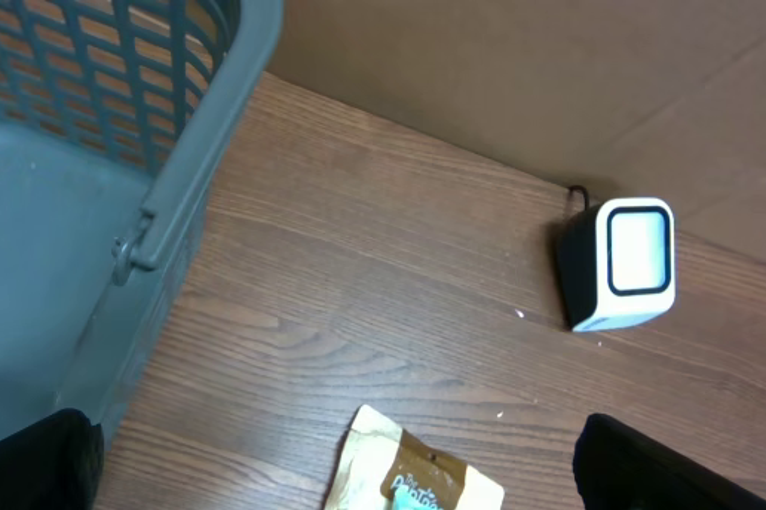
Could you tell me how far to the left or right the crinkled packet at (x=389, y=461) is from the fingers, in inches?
2.1 inches to the right
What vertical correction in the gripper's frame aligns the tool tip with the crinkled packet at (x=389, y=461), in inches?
10.3 inches down
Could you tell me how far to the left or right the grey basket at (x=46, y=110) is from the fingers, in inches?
9.0 inches to the left
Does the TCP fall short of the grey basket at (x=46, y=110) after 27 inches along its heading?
no
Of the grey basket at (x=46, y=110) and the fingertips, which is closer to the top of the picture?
the grey basket at (x=46, y=110)
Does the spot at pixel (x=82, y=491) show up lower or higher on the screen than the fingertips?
lower
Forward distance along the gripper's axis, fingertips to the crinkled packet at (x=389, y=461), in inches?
about 9.0 inches
